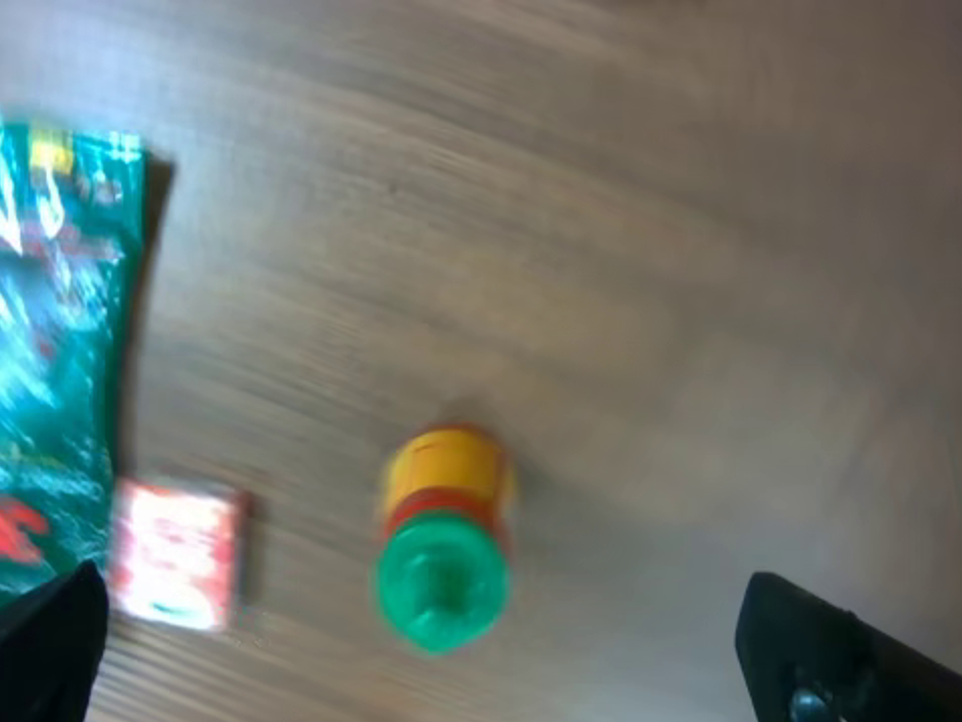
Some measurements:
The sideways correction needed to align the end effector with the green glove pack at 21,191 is 21 centimeters to the left.
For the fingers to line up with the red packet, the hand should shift 13 centimeters to the left.
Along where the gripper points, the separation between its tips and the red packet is 19 centimeters.
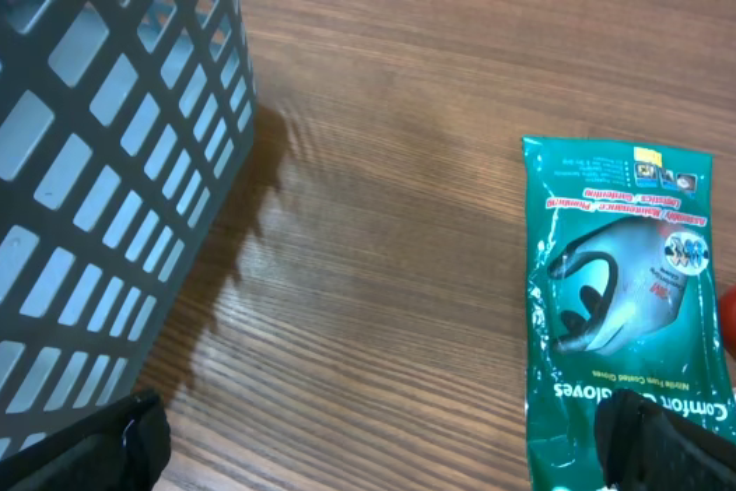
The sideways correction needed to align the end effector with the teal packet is 15 centimeters to the right.
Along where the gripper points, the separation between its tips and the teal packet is 18 centimeters.
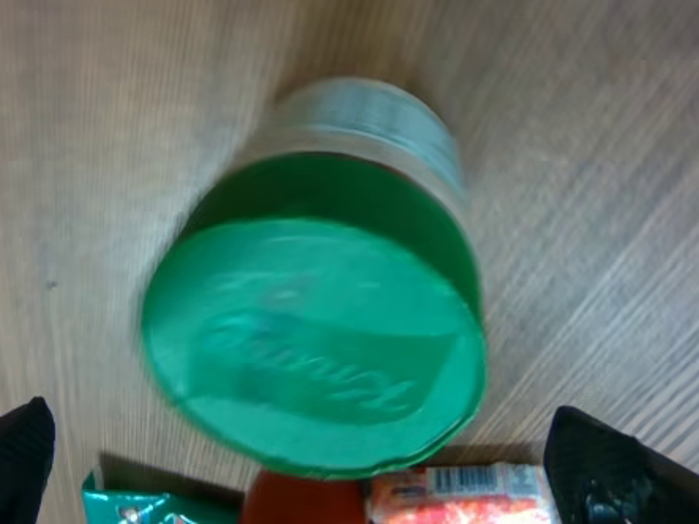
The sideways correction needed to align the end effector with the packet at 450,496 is 6 centimeters to the right.
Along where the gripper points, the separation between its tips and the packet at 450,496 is 8 centimeters.
